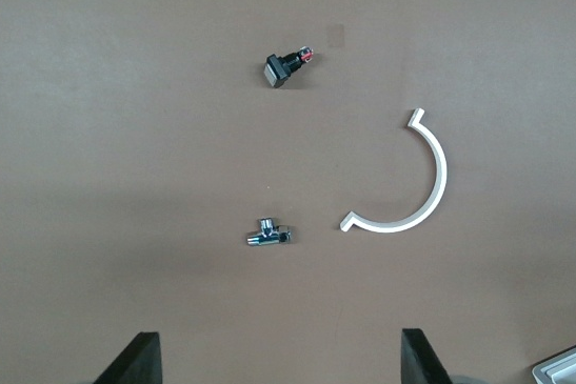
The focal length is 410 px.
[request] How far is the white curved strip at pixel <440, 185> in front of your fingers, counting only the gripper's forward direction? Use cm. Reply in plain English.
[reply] The forward offset of the white curved strip at pixel <440, 185> from the gripper's fingertips along the gripper's axis is 39.5 cm.
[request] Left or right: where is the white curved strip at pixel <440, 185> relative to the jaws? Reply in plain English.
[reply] Relative to the gripper, the white curved strip at pixel <440, 185> is on the right.
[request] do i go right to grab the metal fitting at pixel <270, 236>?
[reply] no
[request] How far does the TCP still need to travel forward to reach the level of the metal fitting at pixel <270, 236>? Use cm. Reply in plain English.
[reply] The axial distance from the jaws to the metal fitting at pixel <270, 236> is 39.4 cm.
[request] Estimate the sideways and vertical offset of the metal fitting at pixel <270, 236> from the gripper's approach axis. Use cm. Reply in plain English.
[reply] The in-plane displacement from the gripper axis to the metal fitting at pixel <270, 236> amounts to 4.3 cm left and 4.2 cm down.
